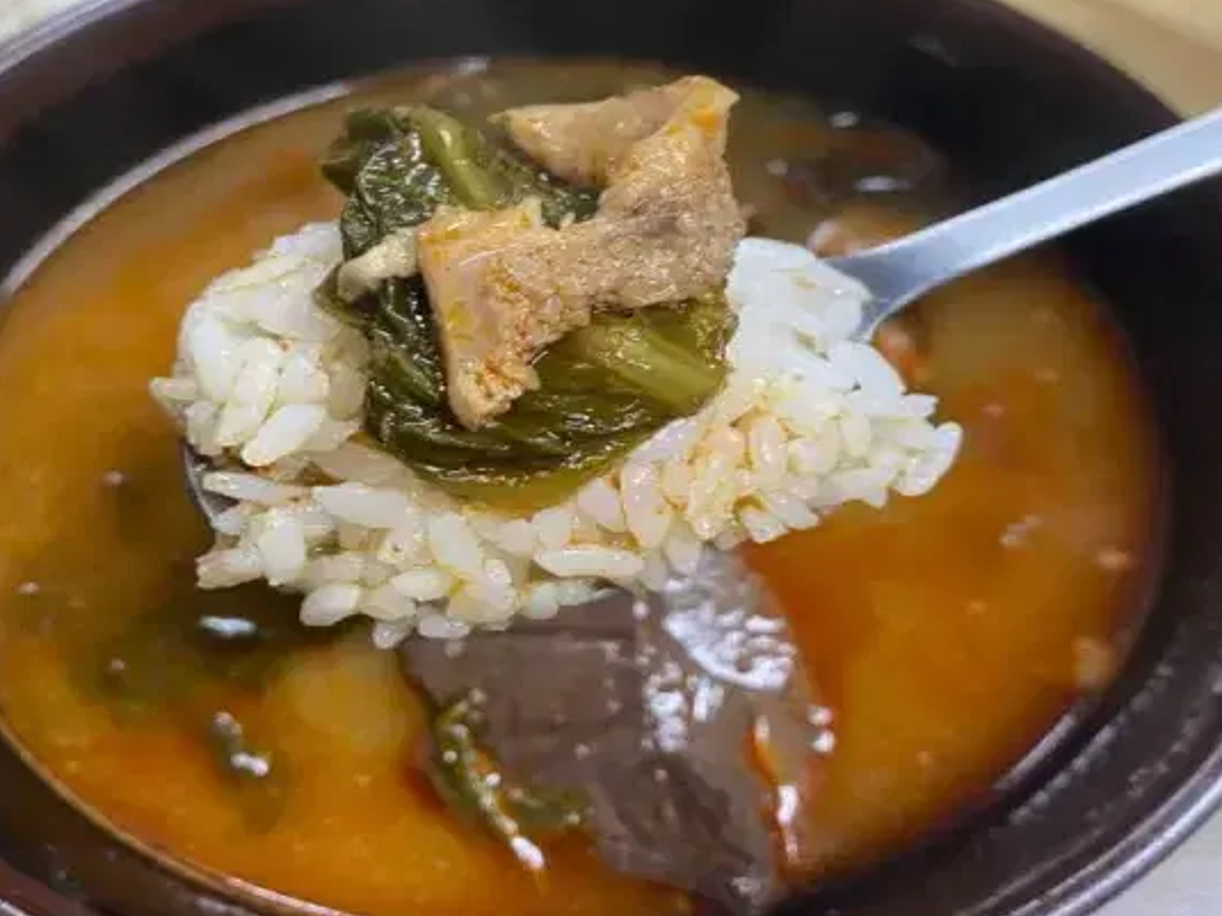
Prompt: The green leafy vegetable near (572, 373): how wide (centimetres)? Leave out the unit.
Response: 4

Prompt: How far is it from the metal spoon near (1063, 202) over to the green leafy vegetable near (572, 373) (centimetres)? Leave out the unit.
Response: 6

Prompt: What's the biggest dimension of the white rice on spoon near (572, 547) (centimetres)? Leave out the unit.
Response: 7

